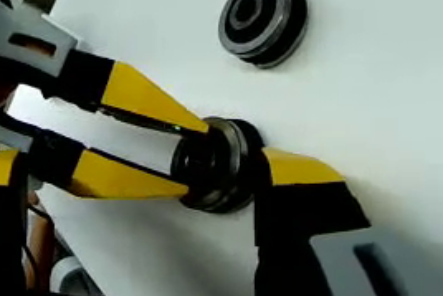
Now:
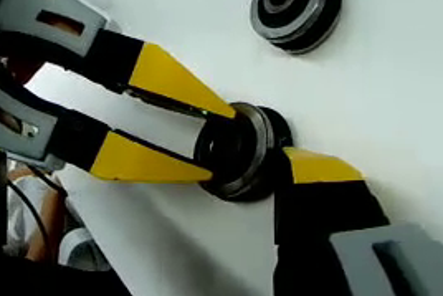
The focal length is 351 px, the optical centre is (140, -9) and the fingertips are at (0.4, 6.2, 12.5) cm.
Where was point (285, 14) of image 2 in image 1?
[251, 29]
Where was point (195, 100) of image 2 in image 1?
[168, 116]
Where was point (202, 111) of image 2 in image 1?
[175, 127]
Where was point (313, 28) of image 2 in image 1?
[280, 41]
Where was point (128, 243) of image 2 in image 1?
[111, 263]
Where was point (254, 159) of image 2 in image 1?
[229, 171]
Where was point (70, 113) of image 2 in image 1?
[45, 133]
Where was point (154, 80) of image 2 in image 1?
[126, 98]
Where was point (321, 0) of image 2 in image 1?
[285, 13]
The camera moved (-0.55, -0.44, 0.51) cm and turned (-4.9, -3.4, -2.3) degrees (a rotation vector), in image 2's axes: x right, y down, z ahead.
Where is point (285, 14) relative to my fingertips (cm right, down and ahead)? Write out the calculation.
Same point in image 1: (251, 29)
Lens distortion: too large to triangulate
Depth by eye: about 14.3 cm
Right of the camera: about 6.3 cm
Down from the camera: about 1.0 cm
From the fingertips = (right, down, depth) - fingertips = (6.3, 1.0, 14.3) - (0.4, 6.2, 12.5) = (5.9, -5.2, 1.8) cm
Would closing now pinch that exact spot? no
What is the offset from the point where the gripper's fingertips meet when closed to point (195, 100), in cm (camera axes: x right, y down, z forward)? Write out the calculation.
Same point in image 1: (168, 116)
Lens distortion: small
Corrected for the turn = (168, 116) rotated by (4.9, 3.4, 2.3) degrees = (184, 85)
Parallax in y = 85 - 100 = -15 px
Pixels from centre = 85 - (-9) = 94 px
Depth = (focal length * move down - pixels from centre * move ahead) / parallax = (351 * (-0.44) - 94 * 0.51) / (-15) = (-154.44 - 47.94) / (-15) = -202.38 / (-15) = 13.5 cm
Right of the camera: about 2.2 cm
Down from the camera: about 4.4 cm
From the fingertips = (right, down, depth) - fingertips = (2.2, 4.4, 13.5) - (0.4, 6.2, 12.5) = (1.8, -1.8, 1.0) cm
Would closing now pinch that exact spot? no
